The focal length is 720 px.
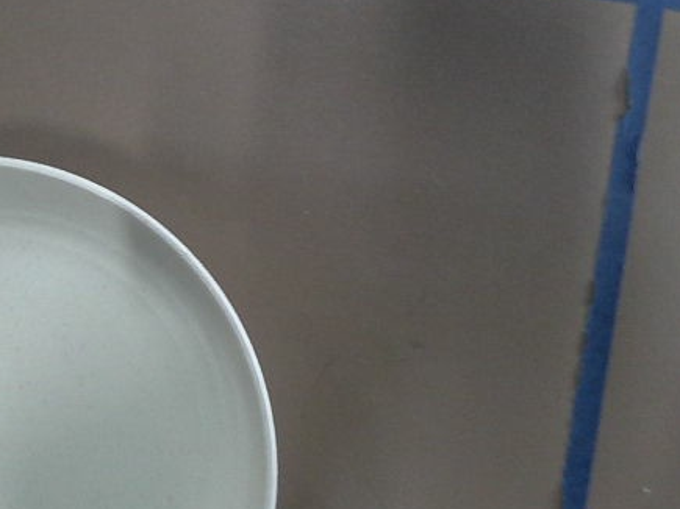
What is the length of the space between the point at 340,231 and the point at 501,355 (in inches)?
2.86

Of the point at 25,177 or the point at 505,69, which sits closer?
the point at 25,177

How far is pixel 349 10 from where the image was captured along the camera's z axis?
0.840 ft

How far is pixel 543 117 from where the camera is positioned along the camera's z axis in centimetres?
26.0

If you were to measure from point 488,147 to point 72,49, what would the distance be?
155mm

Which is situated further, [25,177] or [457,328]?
[457,328]

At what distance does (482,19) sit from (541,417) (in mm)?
145

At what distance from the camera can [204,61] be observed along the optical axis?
0.840 ft

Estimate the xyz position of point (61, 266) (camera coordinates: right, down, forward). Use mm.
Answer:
(-100, 4, 255)

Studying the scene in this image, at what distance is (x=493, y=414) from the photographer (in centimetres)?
26.8

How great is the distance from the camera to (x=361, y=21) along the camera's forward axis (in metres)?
0.256

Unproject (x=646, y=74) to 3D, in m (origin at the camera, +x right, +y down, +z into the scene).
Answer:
(0.109, -0.065, 0.260)

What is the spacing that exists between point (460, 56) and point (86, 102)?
0.448 feet

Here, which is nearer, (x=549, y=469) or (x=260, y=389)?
(x=260, y=389)

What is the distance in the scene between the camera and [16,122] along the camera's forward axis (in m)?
0.257

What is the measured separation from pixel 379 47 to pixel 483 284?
0.093 m

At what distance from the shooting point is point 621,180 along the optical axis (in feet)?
0.860

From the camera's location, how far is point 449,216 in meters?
0.262

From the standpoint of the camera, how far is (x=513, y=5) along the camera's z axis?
0.843 ft

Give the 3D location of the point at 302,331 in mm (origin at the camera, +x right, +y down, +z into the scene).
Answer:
(-14, 28, 264)
